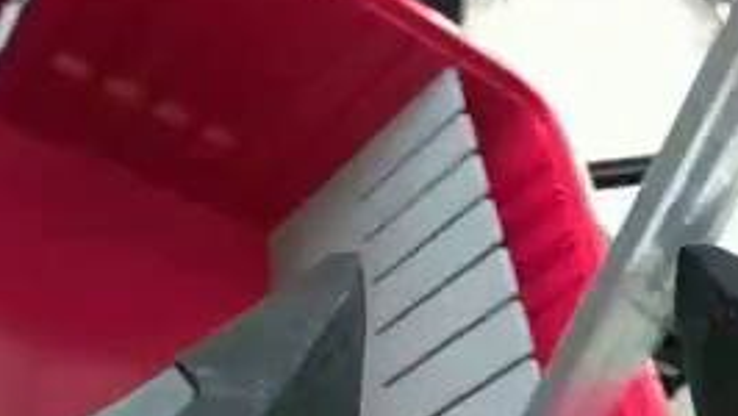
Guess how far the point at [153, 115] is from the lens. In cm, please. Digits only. 52.9
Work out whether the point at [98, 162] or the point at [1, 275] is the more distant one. point at [98, 162]
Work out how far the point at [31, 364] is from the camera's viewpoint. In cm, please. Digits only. 45.4
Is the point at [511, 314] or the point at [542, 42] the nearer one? point at [511, 314]
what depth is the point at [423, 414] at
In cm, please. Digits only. 45.7
